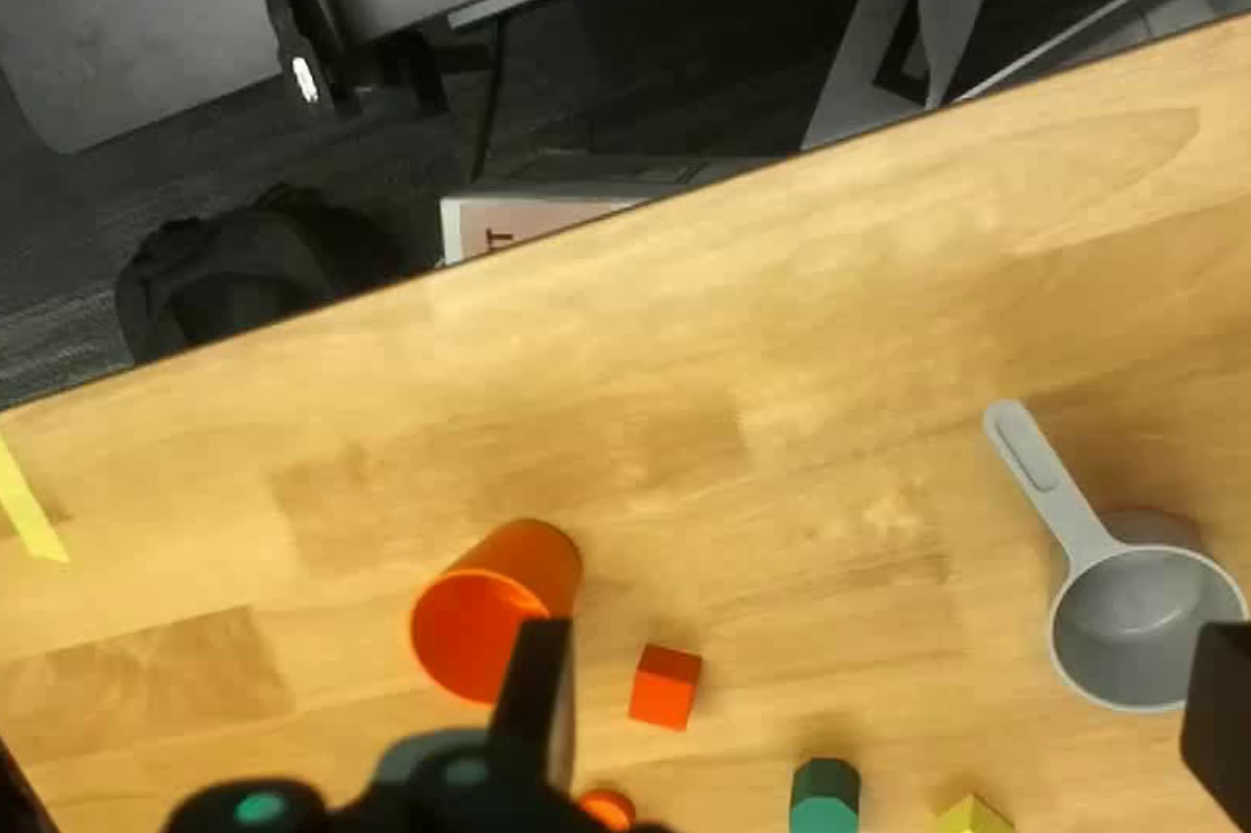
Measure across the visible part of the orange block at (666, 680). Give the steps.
Actual size ≈ 4.2 cm
Edge pixels: (656, 724), (674, 649)
Apparent size = √((674 - 656)² + (724 - 649)²) = 77 px
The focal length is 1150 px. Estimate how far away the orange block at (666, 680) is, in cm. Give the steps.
Depth = focal length × actual size / apparent size = 1150 × 4.2 / 77 = 62.7 cm
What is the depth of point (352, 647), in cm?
68.2
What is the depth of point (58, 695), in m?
0.745
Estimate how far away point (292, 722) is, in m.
0.715
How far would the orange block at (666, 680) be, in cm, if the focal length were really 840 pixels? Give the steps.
Depth = focal length × actual size / apparent size = 840 × 4.2 / 77 = 45.8 cm
